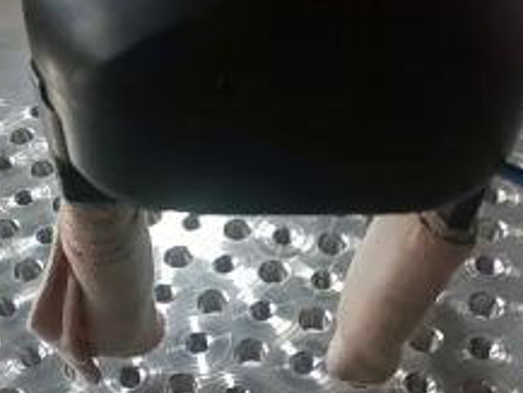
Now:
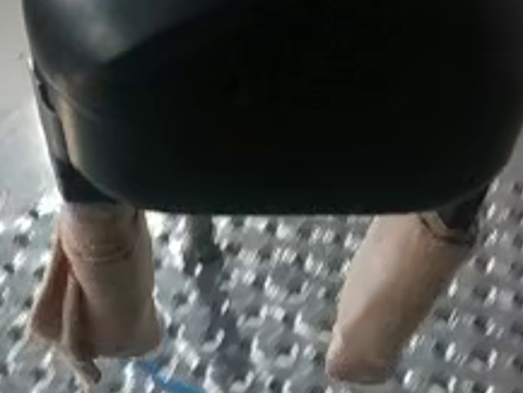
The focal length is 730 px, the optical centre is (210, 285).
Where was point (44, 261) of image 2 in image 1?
hidden
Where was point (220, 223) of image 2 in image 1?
hidden
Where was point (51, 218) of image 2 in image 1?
hidden
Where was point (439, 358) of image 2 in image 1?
out of view
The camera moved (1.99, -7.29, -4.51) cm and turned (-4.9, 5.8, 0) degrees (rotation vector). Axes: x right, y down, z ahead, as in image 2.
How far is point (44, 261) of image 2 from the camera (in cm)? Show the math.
Same point in image 1: hidden, so can't triangulate
Depth by eye ≈ 29.4 cm
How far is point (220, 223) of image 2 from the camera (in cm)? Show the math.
Same point in image 1: hidden, so can't triangulate
Depth by eye ≈ 30.5 cm
